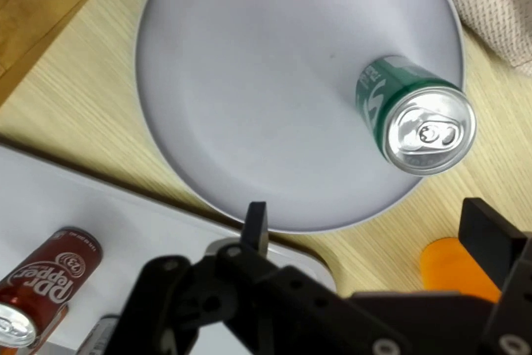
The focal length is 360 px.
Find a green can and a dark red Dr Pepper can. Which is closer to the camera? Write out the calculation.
Green can: pixel (414, 107), depth ≈ 19.9 cm
Dark red Dr Pepper can: pixel (20, 306), depth ≈ 30.0 cm
Compare the depths: 19.9 < 30.0
Closer: green can
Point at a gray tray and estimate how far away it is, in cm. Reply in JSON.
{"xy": [40, 197], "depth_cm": 37.1}
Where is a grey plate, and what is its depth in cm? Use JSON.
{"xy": [250, 64], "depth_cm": 29.5}
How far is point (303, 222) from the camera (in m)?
0.350
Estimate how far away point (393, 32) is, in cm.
27.4
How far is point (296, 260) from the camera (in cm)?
37.5
